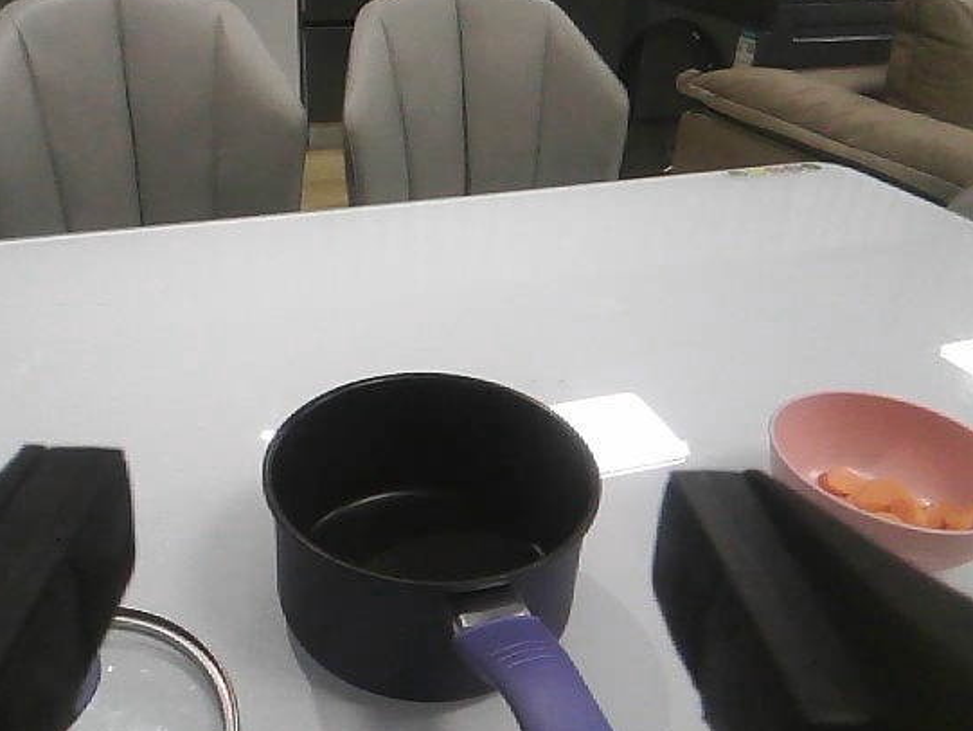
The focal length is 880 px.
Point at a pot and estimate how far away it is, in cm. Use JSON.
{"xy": [432, 496], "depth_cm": 54.1}
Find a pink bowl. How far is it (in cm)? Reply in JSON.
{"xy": [885, 436], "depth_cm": 55.9}
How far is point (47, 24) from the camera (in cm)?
123.0
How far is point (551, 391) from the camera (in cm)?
65.9
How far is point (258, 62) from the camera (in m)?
1.289
